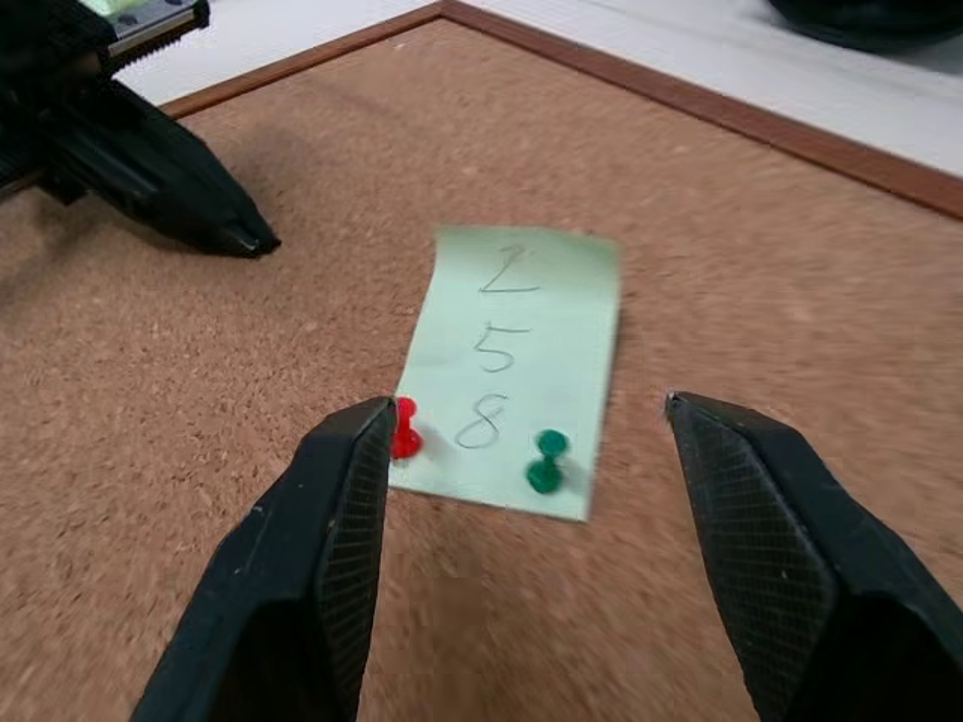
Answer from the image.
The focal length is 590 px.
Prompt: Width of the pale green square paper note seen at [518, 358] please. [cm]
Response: 5cm.

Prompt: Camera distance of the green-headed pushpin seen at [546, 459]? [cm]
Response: 12cm.

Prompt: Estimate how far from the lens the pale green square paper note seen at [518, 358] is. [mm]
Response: 150mm.

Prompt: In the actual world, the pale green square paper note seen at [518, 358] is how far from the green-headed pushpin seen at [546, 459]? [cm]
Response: 3cm.

